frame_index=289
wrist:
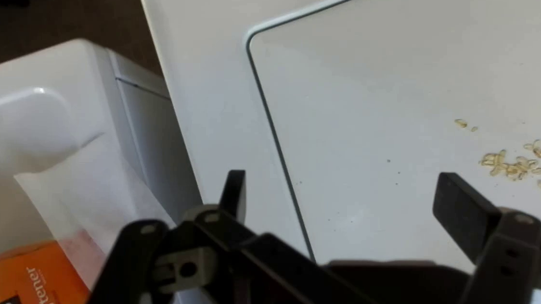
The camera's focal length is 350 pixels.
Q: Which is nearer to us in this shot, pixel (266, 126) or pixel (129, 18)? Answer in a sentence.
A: Pixel (266, 126) is nearer.
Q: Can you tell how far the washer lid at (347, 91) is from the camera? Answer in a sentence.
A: It's roughly 32.8 cm from the lens.
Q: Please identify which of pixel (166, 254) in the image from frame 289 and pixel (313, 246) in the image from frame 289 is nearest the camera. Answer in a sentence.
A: Pixel (166, 254) in the image from frame 289 is nearer.
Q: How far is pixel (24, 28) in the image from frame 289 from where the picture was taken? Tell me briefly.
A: 132.6 cm, roughly.
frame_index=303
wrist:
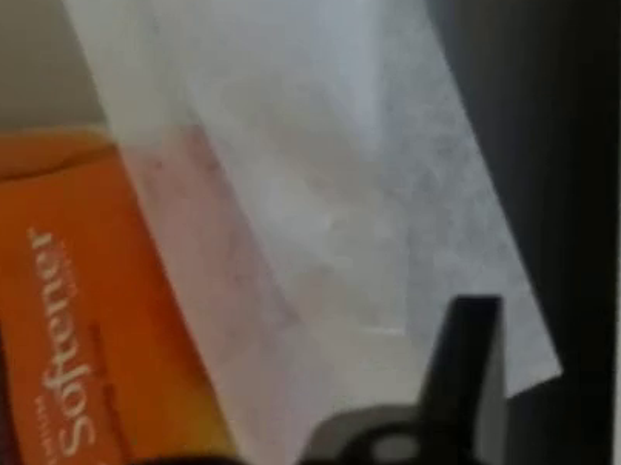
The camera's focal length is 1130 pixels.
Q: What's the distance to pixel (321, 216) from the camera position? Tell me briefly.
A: Around 30.3 cm.
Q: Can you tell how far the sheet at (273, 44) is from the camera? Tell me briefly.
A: 29.9 cm or so.
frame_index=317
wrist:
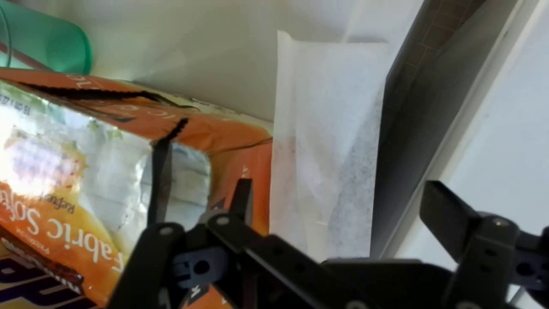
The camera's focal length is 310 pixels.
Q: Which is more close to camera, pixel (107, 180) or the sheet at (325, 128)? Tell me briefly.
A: Looks like pixel (107, 180).
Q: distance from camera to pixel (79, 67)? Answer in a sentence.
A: It's about 31.0 cm away.
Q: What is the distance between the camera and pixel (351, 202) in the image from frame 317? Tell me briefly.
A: Around 24.5 cm.
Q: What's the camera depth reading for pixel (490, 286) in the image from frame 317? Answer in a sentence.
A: It's roughly 7.6 cm from the lens.
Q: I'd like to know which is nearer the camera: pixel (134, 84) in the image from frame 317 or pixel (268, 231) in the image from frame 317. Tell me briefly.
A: Should be pixel (268, 231) in the image from frame 317.
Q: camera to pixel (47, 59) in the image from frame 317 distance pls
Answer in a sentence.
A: The camera is 28.1 cm from pixel (47, 59) in the image from frame 317.
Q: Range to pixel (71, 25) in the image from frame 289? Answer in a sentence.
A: That's 130.6 cm.
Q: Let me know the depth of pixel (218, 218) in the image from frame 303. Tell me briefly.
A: 28.8 cm or so.
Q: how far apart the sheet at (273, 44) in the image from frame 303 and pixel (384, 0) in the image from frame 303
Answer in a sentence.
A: It's about 3.0 cm.
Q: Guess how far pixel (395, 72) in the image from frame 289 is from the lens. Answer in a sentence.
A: It's 32.3 cm away.
